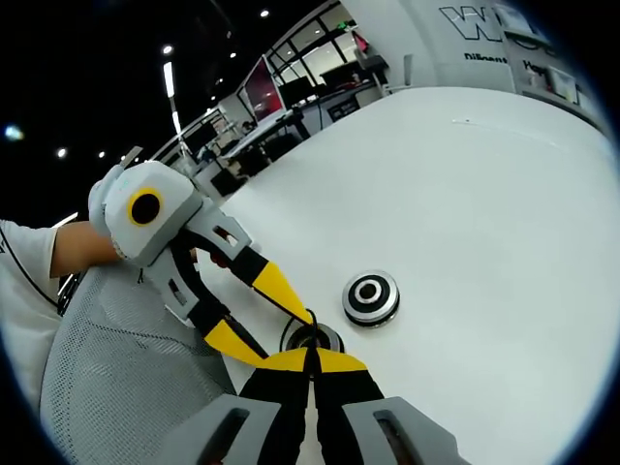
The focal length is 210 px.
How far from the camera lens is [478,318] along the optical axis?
4.03 inches

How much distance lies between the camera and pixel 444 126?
0.306 m

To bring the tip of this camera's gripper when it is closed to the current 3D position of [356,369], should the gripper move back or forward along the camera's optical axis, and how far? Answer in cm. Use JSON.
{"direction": "back", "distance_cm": 4.8}

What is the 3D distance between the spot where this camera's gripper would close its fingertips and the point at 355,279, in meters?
0.057

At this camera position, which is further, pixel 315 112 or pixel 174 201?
pixel 315 112

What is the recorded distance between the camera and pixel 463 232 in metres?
0.152

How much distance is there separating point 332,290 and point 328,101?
7.028 feet

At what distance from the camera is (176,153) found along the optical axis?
4.201 metres

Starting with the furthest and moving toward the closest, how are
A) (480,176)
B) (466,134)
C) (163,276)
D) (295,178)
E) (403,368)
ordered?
(295,178) → (466,134) → (480,176) → (163,276) → (403,368)

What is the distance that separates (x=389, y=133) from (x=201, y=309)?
46.3cm

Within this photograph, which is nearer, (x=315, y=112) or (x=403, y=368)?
(x=403, y=368)

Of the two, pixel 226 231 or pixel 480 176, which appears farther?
pixel 480 176

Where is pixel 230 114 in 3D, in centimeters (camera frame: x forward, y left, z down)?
(431.2, 219.4, -351.6)

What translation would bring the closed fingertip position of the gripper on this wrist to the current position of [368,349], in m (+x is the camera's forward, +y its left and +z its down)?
(0.006, -0.037, 0.012)

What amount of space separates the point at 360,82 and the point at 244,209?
242.9cm

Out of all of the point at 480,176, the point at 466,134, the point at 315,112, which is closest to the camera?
the point at 480,176

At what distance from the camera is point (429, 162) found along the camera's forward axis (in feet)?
0.807

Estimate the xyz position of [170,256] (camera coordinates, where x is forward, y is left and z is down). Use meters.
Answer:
(0.136, 0.114, 0.008)

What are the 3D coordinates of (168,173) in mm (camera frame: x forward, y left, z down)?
(111, 101, -51)

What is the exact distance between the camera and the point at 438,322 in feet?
0.388

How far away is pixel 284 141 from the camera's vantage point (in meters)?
2.312

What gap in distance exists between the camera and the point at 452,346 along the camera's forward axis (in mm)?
101

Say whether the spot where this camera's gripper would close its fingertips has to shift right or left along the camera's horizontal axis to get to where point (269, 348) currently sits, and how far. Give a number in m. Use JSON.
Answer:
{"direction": "left", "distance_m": 0.043}

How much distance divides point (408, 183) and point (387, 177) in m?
0.038

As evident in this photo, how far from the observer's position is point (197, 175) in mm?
3150

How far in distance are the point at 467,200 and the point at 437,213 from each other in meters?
0.043
